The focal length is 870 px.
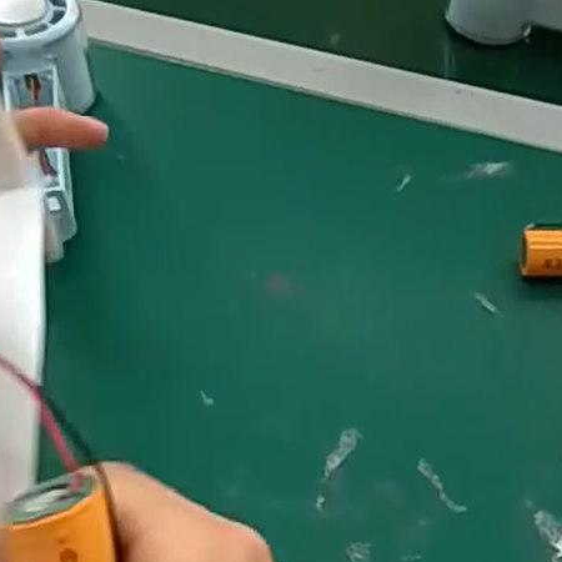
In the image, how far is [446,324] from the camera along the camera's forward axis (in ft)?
1.286

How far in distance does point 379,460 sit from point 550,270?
12.4 centimetres

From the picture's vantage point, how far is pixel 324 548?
33.0 cm

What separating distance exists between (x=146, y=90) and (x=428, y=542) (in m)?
0.304

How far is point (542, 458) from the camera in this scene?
34.7 centimetres

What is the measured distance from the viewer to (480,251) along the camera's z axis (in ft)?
1.357

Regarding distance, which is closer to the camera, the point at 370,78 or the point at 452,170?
the point at 452,170

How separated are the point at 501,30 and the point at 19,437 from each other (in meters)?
0.420

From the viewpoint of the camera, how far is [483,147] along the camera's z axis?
0.463m

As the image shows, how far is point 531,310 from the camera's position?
0.396 metres

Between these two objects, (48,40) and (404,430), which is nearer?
(404,430)

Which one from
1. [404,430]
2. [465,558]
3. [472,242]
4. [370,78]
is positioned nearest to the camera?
[465,558]

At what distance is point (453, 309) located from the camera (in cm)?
39.6

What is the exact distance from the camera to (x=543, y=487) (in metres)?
0.338

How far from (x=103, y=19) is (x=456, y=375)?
333mm

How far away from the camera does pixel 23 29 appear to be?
44.6 centimetres

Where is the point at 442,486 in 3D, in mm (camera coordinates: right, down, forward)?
(64, 81, 341)

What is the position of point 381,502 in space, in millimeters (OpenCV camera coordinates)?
(39, 86, 340)

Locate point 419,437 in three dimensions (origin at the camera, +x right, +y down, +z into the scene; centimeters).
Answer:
(5.7, 6.4, 35.6)

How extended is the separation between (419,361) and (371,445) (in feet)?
0.153

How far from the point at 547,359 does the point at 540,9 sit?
0.244 meters

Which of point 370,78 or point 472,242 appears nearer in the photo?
point 472,242

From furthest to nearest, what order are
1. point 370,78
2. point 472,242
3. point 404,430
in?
point 370,78 → point 472,242 → point 404,430
